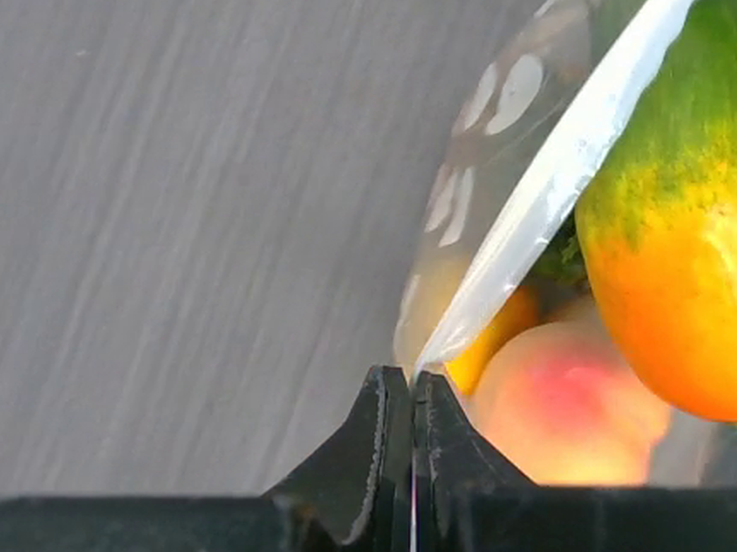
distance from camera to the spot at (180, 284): 418 millimetres
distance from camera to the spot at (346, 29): 403 millimetres
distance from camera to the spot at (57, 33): 440 millimetres
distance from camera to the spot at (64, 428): 430 millimetres
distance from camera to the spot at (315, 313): 400 millimetres
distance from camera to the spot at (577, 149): 131 millimetres
